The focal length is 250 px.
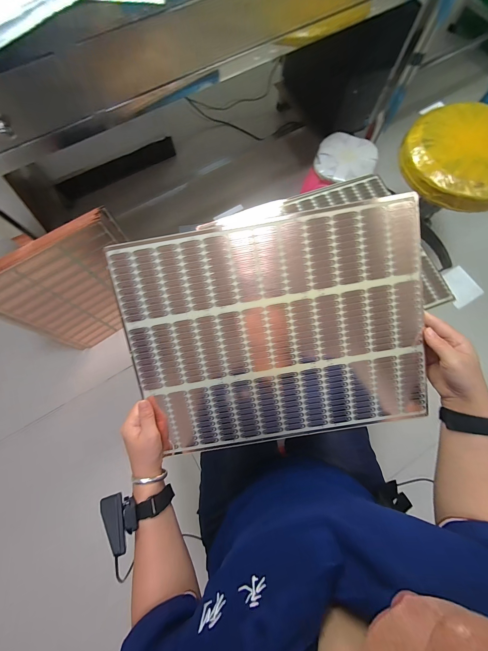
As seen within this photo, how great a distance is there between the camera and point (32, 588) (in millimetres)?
1027

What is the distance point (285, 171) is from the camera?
1.291 meters

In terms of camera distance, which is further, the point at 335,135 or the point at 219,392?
the point at 335,135

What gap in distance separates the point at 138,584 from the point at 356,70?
4.645 feet

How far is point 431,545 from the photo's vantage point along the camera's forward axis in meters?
0.227

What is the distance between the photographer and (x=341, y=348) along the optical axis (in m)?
0.382

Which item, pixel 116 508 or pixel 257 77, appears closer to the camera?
pixel 116 508

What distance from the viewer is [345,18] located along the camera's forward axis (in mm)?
700

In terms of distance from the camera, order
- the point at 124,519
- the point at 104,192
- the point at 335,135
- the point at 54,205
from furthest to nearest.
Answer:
1. the point at 104,192
2. the point at 54,205
3. the point at 335,135
4. the point at 124,519

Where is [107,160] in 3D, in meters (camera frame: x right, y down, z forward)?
(-0.586, -0.707, 1.052)

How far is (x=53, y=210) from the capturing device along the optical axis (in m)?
1.006

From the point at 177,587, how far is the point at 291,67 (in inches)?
61.30

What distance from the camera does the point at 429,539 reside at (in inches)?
9.24

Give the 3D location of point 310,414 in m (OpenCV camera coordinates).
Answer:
(0.109, 0.146, 0.402)

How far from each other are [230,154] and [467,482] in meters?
1.466

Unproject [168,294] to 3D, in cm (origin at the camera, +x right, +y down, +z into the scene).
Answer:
(-11.2, -4.5, 36.5)

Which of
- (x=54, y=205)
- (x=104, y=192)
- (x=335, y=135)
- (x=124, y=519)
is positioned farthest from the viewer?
(x=104, y=192)

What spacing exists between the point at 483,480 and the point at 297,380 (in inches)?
10.61

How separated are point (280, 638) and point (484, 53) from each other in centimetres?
223.9

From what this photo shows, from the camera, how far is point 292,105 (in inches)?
42.96

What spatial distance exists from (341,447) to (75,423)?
1.284 m

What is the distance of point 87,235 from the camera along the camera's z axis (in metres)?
0.595

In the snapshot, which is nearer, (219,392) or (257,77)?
(219,392)
